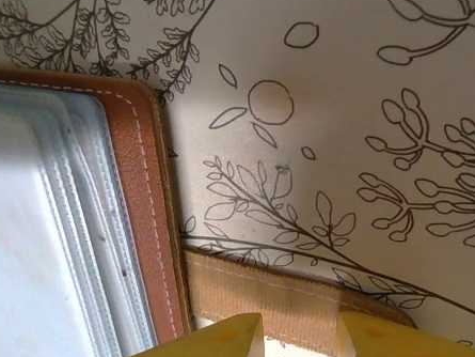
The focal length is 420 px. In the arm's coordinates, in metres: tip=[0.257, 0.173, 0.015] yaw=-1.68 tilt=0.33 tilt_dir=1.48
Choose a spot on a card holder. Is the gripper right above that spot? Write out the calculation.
Card holder: at (153, 220)
Spot straight below the gripper: (309, 313)
Error right in the image ≈ -0.035 m
Error up in the image ≈ 0.023 m
Image right, in the arm's axes = (cos(yaw), sin(yaw)) = (cos(-1.68), sin(-1.68)) = (-0.109, -0.994)
Image up, in the arm's axes = (-sin(yaw), cos(yaw)) = (0.994, -0.109)
Move = error right × image right + error up × image up = -0.035 × (-0.109, -0.994) + 0.023 × (0.994, -0.109) = (0.027, 0.032) m
New position = tip + move = (0.257, 0.173) + (0.027, 0.032) = (0.284, 0.205) m
Length of the move = √(0.027² + 0.032²) = 0.042 m
Lined up (within 0.02 m)? 0.042 ≥ 0.02, so no
